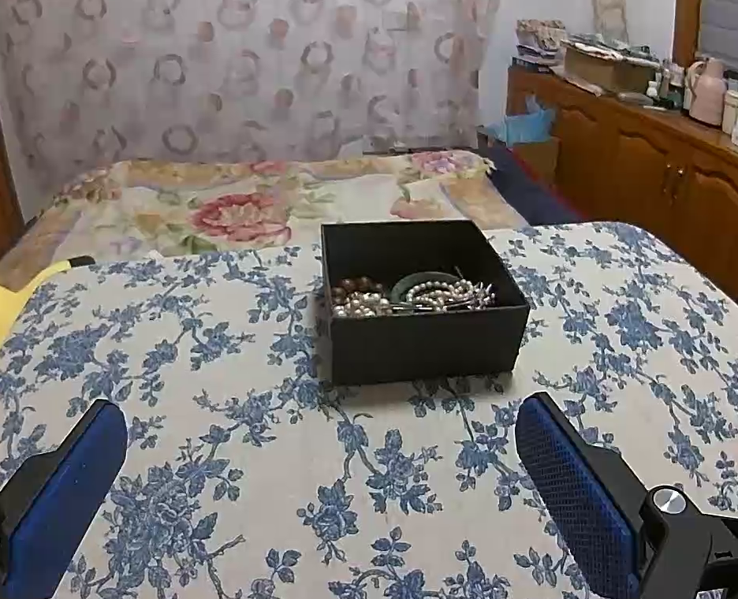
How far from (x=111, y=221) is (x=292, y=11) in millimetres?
1313

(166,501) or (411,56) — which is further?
(411,56)

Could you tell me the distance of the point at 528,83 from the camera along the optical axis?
6.719 ft

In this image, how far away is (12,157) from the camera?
68.87 inches

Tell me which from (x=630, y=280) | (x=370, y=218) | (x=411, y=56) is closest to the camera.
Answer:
(x=630, y=280)

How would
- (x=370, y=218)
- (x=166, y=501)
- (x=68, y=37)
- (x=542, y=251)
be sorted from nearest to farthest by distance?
1. (x=166, y=501)
2. (x=542, y=251)
3. (x=370, y=218)
4. (x=68, y=37)

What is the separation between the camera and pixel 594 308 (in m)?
0.40

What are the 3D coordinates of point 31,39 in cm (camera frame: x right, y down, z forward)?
(-144.9, -111.8, 150.6)

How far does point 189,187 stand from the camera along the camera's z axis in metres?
1.31

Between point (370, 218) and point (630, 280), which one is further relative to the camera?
point (370, 218)

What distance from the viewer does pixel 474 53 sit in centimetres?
206.5

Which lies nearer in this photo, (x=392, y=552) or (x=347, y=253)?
(x=392, y=552)

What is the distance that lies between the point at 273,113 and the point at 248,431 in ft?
6.58

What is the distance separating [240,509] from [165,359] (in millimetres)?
139

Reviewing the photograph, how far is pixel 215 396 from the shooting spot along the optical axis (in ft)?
1.00

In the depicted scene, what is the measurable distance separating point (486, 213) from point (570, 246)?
2.475 ft

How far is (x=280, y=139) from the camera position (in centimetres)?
211.1

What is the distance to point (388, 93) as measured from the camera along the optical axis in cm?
210.4

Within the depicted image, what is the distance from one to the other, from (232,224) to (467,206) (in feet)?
1.99

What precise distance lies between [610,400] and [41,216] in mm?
1360

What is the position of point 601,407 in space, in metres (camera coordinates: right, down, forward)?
(0.161, 0.076, 0.303)

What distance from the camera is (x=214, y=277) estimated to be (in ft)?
1.39

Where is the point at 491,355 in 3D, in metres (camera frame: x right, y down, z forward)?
(0.083, 0.038, 0.319)
